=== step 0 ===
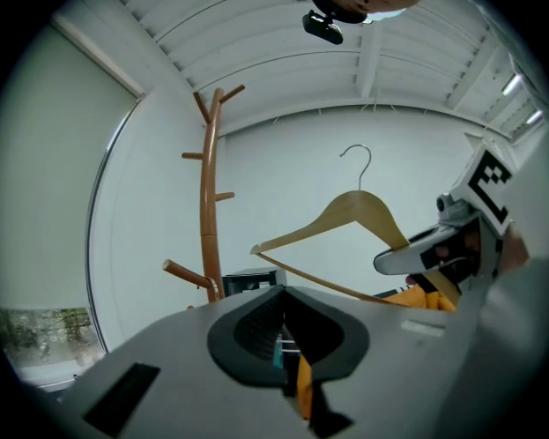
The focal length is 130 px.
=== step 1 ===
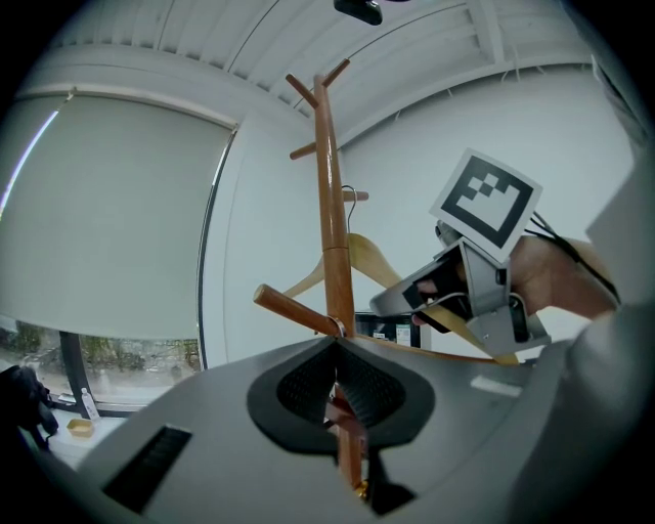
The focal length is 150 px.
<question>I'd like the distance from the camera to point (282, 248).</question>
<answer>Roughly 99.9 centimetres</answer>
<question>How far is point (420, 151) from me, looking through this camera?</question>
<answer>Roughly 102.2 centimetres</answer>
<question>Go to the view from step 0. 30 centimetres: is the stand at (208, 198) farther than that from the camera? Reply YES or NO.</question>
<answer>NO</answer>
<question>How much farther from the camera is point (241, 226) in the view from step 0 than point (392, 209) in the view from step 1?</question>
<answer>19.1 centimetres</answer>
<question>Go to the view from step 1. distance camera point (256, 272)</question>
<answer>Roughly 84.6 centimetres</answer>
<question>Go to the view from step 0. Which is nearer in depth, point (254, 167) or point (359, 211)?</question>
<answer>Point (359, 211)</answer>
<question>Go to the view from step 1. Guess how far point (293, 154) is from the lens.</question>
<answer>Roughly 28.1 centimetres</answer>
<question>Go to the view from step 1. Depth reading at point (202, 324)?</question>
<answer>Roughly 73.4 centimetres</answer>
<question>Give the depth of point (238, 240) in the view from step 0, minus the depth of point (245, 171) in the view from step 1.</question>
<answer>47.4 centimetres</answer>
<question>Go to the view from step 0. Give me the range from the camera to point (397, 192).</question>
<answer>Roughly 100.7 centimetres</answer>
